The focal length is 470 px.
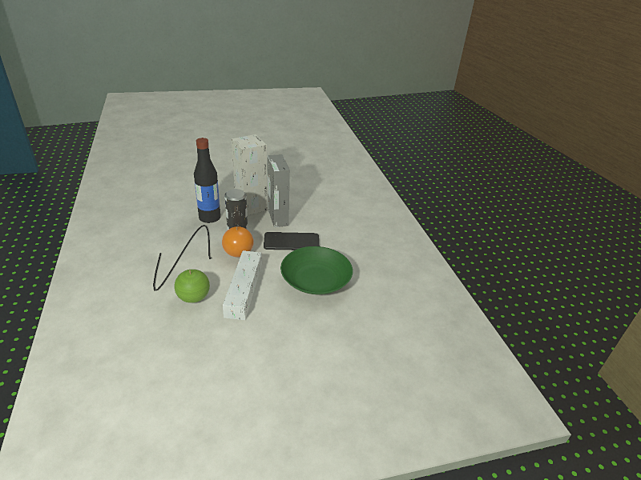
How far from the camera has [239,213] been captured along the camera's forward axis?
116.3 centimetres

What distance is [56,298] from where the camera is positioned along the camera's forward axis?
1.02 m

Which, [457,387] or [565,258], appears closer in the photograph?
[457,387]

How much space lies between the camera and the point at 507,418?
0.85 meters

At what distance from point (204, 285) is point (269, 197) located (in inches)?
14.67

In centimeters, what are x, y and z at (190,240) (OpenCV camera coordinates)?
(-33.7, 0.1, 120.7)

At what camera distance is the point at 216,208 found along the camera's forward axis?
126.7cm

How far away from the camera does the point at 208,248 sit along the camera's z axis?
3.886ft

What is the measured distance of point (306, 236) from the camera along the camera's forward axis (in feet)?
4.08

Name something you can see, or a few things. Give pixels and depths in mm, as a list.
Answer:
- box (251, 171): 1245 mm
- bowl (316, 270): 1142 mm

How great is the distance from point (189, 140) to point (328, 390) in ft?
3.74

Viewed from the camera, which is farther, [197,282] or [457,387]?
[197,282]

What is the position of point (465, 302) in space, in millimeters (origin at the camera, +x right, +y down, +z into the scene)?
(338, 146, 1086)

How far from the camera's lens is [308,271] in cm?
113.6

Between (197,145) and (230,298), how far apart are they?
0.41 meters

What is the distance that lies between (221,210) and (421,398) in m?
0.76

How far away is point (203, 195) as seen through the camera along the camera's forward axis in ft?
4.03

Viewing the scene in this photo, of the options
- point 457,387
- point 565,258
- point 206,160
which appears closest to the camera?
point 457,387
